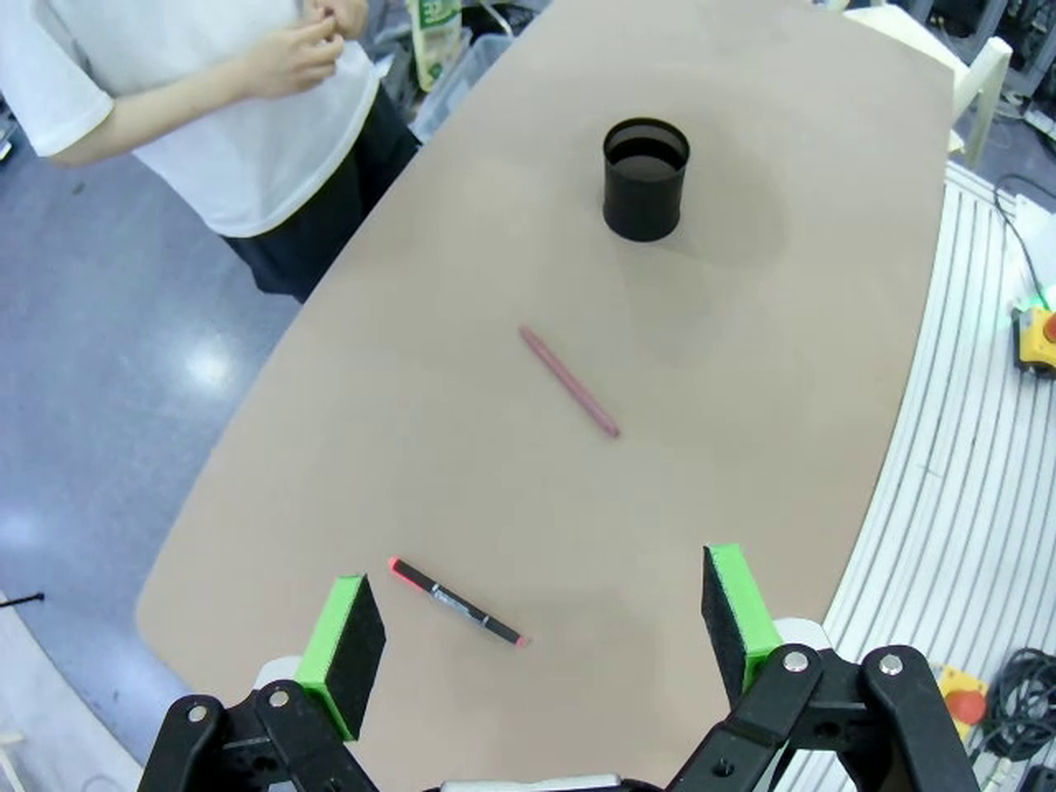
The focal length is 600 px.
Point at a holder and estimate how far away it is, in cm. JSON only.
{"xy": [644, 175], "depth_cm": 56.2}
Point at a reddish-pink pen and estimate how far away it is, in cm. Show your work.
Location: (570, 380)
Edges: (521, 328), (617, 435)
Span in the image = √((617 - 521)² + (435 - 328)²) = 144 px
Physical span ≈ 14.1 cm
Distance from the camera = focal length · physical span / span in the image = 600 · 14.1 / 144 = 58.8 cm
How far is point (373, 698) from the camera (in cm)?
48.6
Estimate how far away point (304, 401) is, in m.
0.589
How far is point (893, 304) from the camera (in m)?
0.547
